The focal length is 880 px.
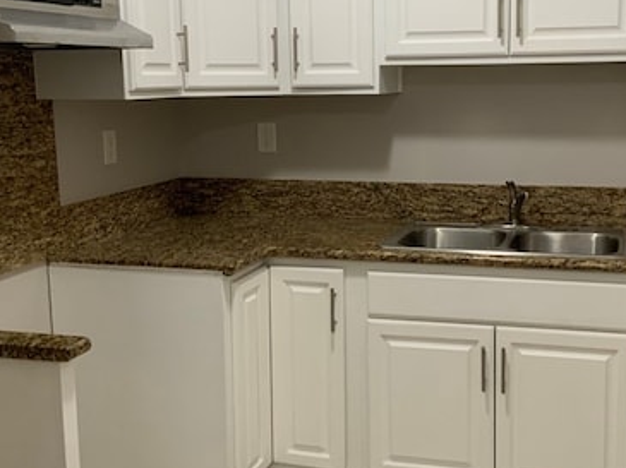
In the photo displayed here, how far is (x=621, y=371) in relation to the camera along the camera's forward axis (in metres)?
2.53

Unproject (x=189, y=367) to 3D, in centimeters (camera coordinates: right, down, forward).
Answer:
(-36, 40, 265)

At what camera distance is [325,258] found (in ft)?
9.03

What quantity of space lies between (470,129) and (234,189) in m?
0.95

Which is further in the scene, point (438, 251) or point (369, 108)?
point (369, 108)

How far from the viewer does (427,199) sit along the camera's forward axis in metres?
3.21

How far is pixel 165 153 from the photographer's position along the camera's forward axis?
3418 millimetres

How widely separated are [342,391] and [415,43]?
114 centimetres

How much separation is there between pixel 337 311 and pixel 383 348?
0.61 feet

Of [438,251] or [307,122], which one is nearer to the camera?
[438,251]

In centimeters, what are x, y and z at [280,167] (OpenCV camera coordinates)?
(-12, -26, 340)

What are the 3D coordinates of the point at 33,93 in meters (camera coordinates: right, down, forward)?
(-0.82, -0.42, 2.66)

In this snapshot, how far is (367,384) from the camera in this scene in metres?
2.81

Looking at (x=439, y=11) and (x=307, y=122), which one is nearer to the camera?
(x=439, y=11)

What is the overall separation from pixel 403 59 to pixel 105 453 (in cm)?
156

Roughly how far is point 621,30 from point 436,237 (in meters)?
0.95

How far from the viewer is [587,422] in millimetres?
2589

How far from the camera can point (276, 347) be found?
286cm

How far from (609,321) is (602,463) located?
44 cm

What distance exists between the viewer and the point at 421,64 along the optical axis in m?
2.84

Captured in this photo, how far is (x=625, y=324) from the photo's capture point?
8.20 ft
